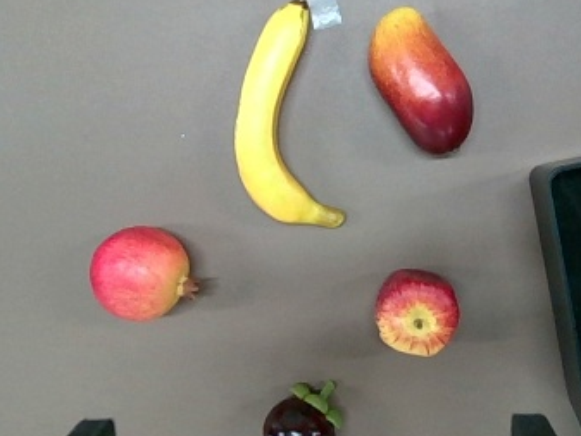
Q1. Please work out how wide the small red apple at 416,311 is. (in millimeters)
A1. 65 millimeters

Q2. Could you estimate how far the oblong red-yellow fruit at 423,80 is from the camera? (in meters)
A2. 0.512 meters

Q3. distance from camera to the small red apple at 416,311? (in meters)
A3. 0.525 meters

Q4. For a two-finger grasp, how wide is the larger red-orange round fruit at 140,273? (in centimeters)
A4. 7.9 centimeters

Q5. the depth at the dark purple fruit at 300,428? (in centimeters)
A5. 55.0 centimeters

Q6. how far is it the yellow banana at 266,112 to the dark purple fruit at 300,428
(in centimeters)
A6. 26.1 centimeters

